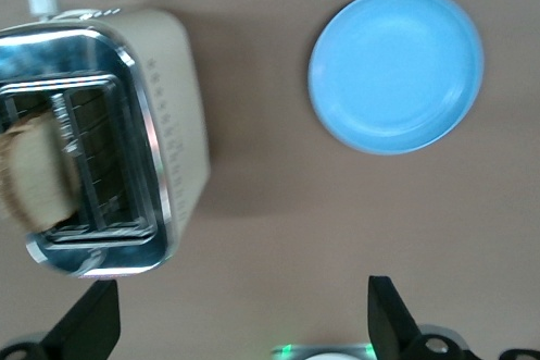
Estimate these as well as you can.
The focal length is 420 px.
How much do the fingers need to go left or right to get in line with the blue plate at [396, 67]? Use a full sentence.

The side offset from the fingertips to the blue plate works out to 6 inches to the right.

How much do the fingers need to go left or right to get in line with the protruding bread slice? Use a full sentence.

The side offset from the fingertips to the protruding bread slice works out to 8 inches to the left.

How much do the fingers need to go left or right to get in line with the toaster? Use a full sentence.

The side offset from the fingertips to the toaster works out to 5 inches to the left.

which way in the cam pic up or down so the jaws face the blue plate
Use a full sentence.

The gripper, to aim squarely at the blue plate, must move in the image up.

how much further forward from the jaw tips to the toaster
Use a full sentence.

Along where the gripper points, the separation between its tips and the toaster is 8 inches.

